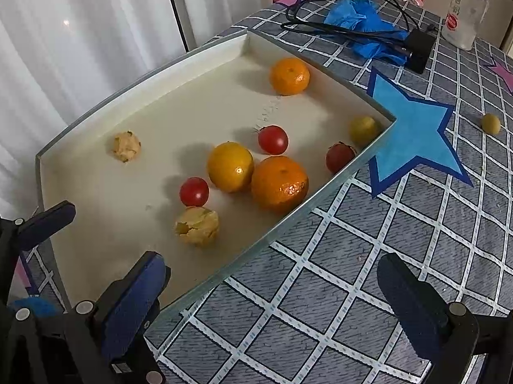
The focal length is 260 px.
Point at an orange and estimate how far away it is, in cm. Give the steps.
Location: (279, 183)
Opposite edges: (272, 210), (287, 157)
Size in pixels = √((287 − 272)² + (210 − 157)²) = 55 px
Real size ≈ 3.7 cm
Depth = focal length × real size / size in pixels = 260 × 3.7 / 55 = 17.5 cm
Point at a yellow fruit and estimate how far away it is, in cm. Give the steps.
Location: (228, 161)
Opposite edges: (225, 191), (235, 142)
Size in pixels = √((235 − 225)² + (191 − 142)²) = 50 px
Real size ≈ 3.6 cm
Depth = focal length × real size / size in pixels = 260 × 3.6 / 50 = 18.7 cm
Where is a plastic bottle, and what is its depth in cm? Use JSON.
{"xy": [463, 33], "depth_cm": 29.5}
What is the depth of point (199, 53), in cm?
25.2
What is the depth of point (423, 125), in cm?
22.5
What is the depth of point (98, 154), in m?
0.221
